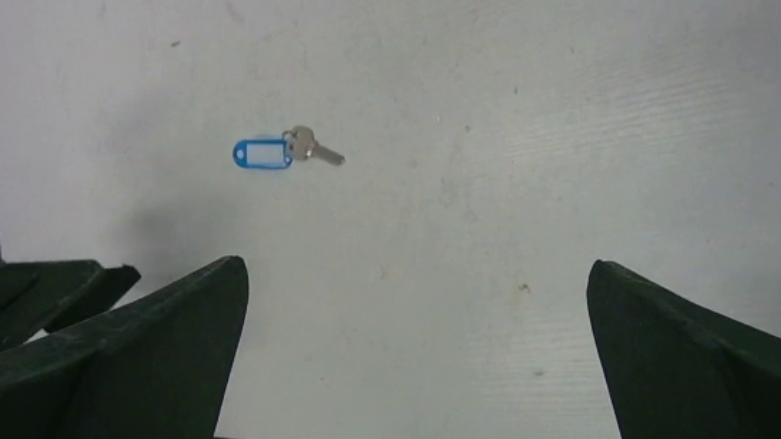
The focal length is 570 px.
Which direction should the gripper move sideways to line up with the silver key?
left
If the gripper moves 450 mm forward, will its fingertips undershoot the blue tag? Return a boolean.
False
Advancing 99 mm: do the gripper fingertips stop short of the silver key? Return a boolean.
True
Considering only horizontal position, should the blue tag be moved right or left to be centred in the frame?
right
